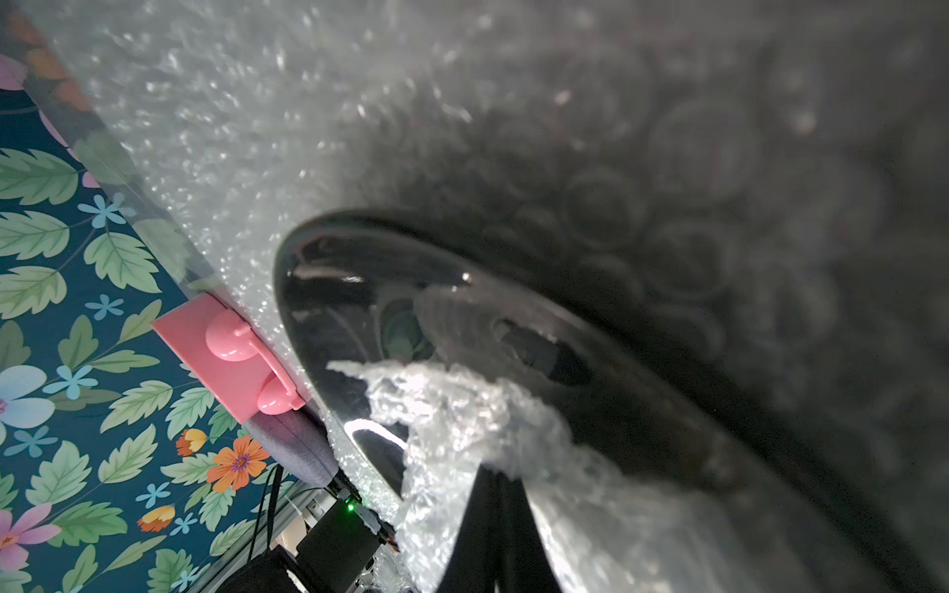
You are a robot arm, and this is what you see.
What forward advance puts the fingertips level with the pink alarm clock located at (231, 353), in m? The pink alarm clock located at (231, 353) is 0.138 m ahead.
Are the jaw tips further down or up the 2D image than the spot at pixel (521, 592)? In the 2D image, the jaw tips appear further up.
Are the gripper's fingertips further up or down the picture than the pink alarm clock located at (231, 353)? The gripper's fingertips are further down in the picture.
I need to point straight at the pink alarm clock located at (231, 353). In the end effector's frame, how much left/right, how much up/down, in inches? To line the gripper up with the pink alarm clock located at (231, 353) in its own frame, it should move 7.4 in left and 2.4 in down.
